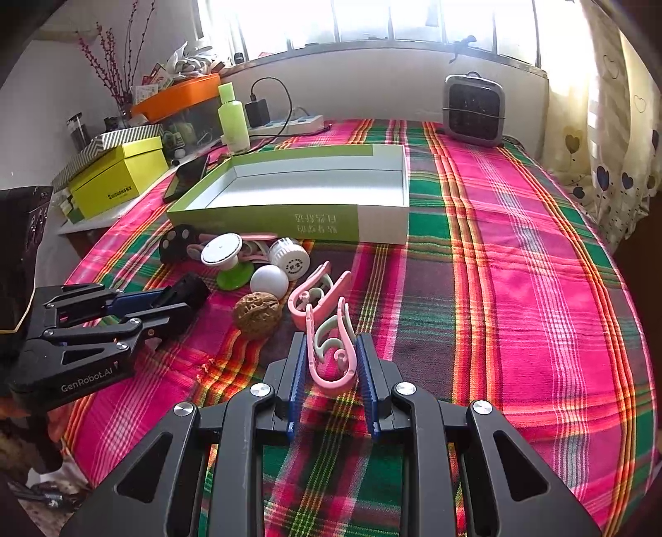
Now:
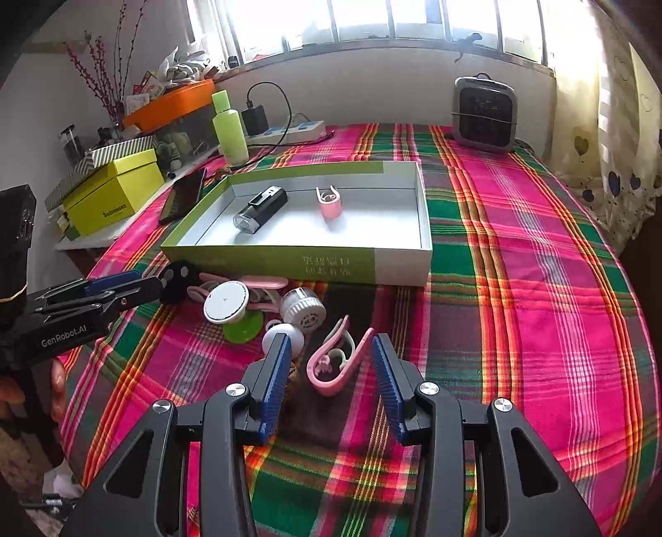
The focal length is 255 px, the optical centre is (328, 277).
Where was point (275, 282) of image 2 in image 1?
[267, 235]
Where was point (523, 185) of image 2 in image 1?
[507, 172]
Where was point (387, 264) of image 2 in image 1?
[369, 220]
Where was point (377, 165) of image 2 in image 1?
[367, 149]
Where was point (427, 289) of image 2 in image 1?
[404, 247]
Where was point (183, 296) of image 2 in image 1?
[182, 258]
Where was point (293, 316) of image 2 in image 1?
[279, 259]
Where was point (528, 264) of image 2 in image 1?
[504, 233]
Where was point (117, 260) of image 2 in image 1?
[121, 234]
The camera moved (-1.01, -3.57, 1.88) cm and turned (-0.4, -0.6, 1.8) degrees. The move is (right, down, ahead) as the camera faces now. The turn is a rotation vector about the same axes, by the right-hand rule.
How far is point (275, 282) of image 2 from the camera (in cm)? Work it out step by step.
Same point in image 1: (267, 235)
Lens distortion: small
With the camera's turn undone = (267, 235) rotated by (0.4, 0.6, -1.8) degrees = (268, 235)
Parallax in y = 235 - 282 = -47 px
Pixels from centre = 235 - 277 = -42 px
Depth = (focal length * move down - pixels from centre * move ahead) / parallax = (255 * (-3.57) - (-42) * 1.88) / (-47) = (-910.35 - (-78.96)) / (-47) = -831.39 / (-47) = 17.7 cm
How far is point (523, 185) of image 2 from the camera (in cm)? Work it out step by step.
Same point in image 1: (507, 172)
Lens distortion: too large to triangulate
Estimated depth: about 25.7 cm
